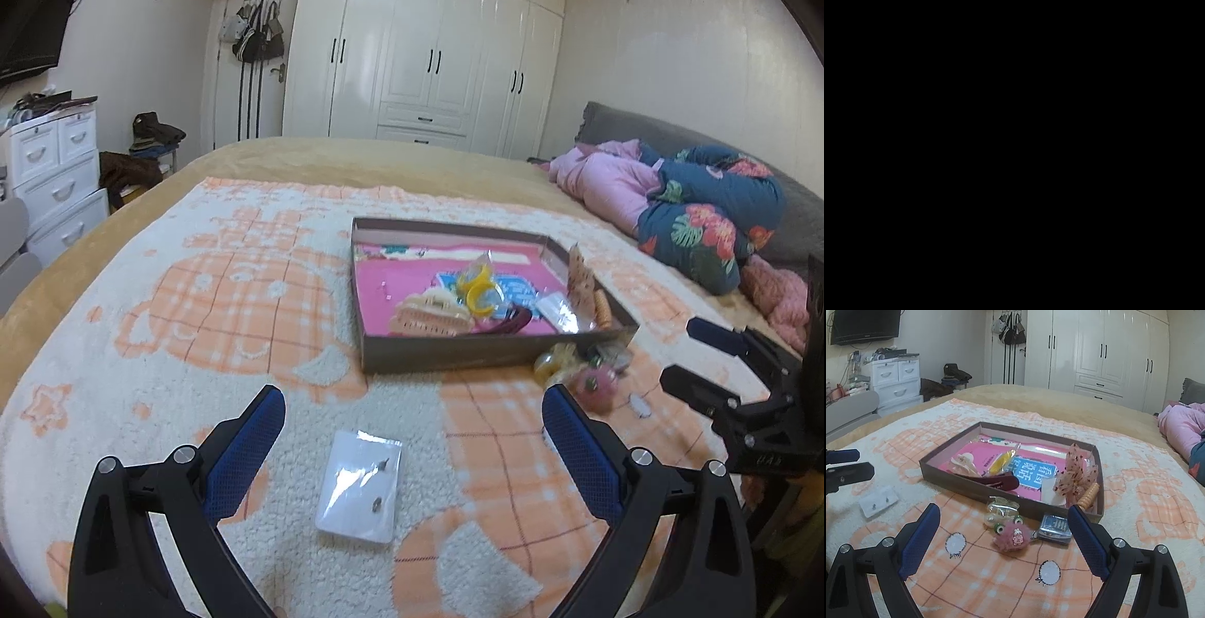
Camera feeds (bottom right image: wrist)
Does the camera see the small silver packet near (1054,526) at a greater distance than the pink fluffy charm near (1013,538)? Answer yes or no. Yes
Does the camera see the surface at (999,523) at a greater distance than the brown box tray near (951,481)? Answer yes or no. No
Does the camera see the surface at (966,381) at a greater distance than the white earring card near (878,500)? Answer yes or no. Yes
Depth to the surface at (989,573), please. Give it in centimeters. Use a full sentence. Measured from the camera, the surface at (989,573) is 15.5 cm away.
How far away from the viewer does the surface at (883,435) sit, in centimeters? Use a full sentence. Looking through the camera, the surface at (883,435) is about 41.3 cm away.
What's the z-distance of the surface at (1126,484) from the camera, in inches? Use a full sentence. Looking through the camera, the surface at (1126,484) is about 12.1 in away.
